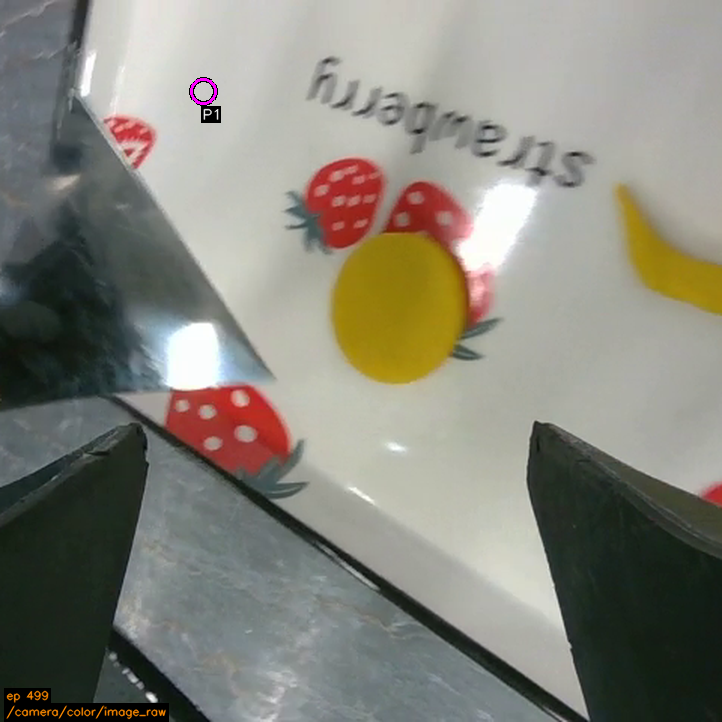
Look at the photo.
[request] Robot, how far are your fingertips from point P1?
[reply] 7.4 inches.
